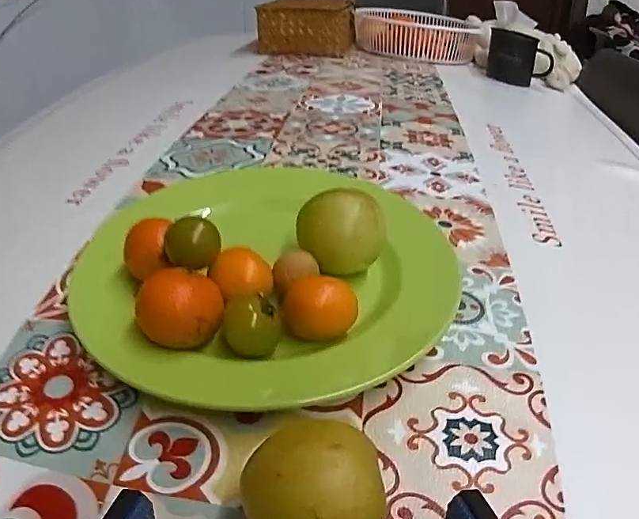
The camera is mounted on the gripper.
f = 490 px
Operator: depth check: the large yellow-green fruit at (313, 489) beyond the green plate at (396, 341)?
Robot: no
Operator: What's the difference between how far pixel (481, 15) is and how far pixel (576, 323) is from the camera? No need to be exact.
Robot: 1.80 m
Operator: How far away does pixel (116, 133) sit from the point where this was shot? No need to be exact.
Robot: 0.51 m
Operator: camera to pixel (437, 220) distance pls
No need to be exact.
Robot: 0.35 m
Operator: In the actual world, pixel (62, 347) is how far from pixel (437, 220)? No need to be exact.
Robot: 0.26 m
